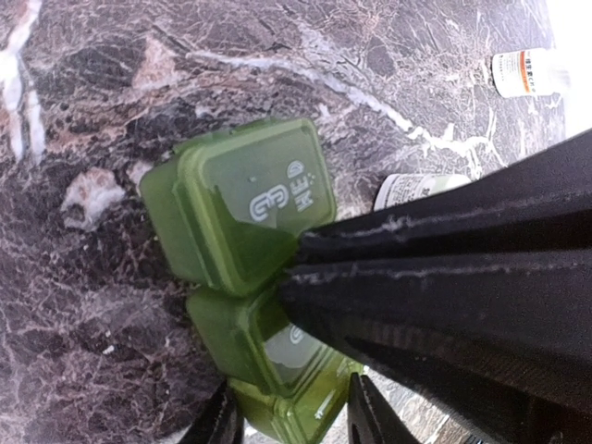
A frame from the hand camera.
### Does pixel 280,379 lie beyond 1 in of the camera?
yes

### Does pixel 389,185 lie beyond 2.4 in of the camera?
yes

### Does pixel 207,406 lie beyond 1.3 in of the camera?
yes

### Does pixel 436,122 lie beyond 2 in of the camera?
yes

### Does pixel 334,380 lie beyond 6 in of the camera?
no

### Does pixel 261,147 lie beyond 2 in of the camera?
yes

